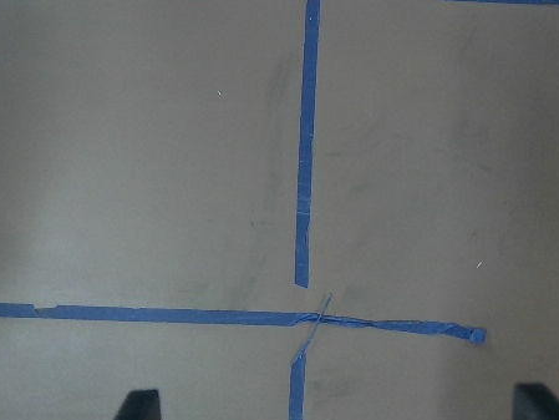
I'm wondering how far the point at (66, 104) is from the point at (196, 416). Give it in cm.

About 24.3 cm, straight-line.

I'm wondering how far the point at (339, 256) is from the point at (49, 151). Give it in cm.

About 22.0 cm, straight-line.

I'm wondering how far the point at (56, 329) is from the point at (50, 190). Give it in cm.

About 10.0 cm, straight-line.

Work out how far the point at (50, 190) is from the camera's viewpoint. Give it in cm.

Roughly 41.3 cm.

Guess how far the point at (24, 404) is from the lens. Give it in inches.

16.7 in or so.

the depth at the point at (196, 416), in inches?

Roughly 16.7 in.

